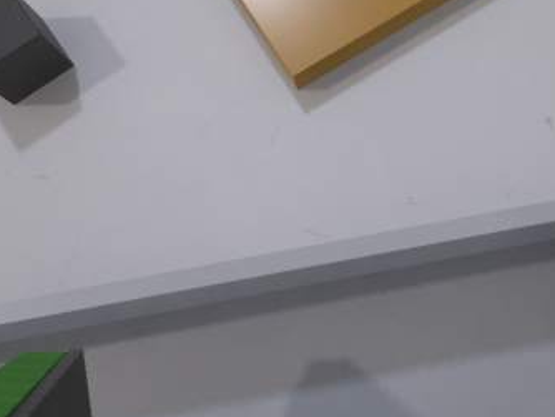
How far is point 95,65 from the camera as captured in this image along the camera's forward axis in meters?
0.17

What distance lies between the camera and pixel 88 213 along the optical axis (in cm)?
16.4

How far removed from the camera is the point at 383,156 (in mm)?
155

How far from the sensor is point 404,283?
145 mm

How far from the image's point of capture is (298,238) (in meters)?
0.15

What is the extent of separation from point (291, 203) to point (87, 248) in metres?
0.05

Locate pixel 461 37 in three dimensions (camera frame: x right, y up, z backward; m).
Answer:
(0.047, 0.043, -0.158)

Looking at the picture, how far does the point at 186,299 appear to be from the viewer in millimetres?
139

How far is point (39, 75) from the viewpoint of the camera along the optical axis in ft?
0.55

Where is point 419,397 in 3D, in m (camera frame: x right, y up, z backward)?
(0.030, -0.040, -0.140)

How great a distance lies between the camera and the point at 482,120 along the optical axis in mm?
153
